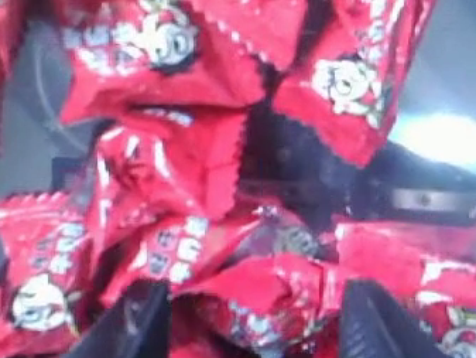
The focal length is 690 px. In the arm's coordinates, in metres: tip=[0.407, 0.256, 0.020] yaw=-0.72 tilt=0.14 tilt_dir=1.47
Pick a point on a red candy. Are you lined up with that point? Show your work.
Red candy: at (263, 314)
Spot straight below the gripper: (260, 303)
Gap right in the picture ≈ 0.001 m
Gap up in the picture ≈ -0.002 m
Picture right, in the arm's axes = (cos(yaw), sin(yaw)) = (cos(-0.72), sin(-0.72)) = (0.752, -0.659)
Picture up, in the arm's axes = (-sin(yaw), cos(yaw)) = (0.659, 0.752)
Move = gap right × picture right + gap up × picture up = 0.001 × (0.752, -0.659) + (-0.002) × (0.659, 0.752) = (-0.001, -0.002) m
Goal = tip + move = (0.407, 0.256) + (-0.001, -0.002) = (0.406, 0.254) m
Length of the move = √((-0.001)² + (-0.002)²) = 0.002 m
Lined up (within 0.02 m)? 0.002 < 0.02, so yes
